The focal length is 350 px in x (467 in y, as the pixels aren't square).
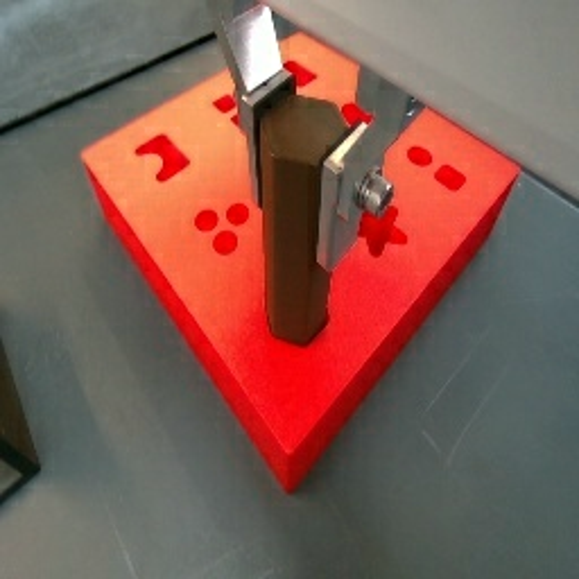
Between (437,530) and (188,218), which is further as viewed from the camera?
(188,218)

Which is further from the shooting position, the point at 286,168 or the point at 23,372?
the point at 23,372

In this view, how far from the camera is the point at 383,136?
0.337 ft

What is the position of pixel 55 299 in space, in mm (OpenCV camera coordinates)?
(-165, 6, 254)

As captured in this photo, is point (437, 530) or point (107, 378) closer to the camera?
point (437, 530)

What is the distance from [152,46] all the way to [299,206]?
391mm

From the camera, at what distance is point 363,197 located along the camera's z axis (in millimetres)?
112

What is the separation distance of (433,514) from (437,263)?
0.104 m

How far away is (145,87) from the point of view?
1.310 feet

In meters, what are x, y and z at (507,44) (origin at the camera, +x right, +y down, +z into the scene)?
(0.035, -0.029, 0.055)

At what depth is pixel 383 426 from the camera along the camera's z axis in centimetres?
20.9

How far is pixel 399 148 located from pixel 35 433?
0.277 meters

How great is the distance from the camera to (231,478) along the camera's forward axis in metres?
0.195

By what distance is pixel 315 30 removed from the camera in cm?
8.0

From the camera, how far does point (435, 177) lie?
247 mm

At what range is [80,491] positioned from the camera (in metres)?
0.191

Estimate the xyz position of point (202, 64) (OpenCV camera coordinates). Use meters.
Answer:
(-0.097, -0.204, 0.424)

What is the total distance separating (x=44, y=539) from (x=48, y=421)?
0.167ft

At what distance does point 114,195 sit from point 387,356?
191mm

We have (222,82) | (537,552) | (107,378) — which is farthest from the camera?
(222,82)

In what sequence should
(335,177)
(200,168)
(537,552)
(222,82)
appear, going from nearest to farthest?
1. (335,177)
2. (537,552)
3. (200,168)
4. (222,82)

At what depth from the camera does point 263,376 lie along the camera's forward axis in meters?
0.170

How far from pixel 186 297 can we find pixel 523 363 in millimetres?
216
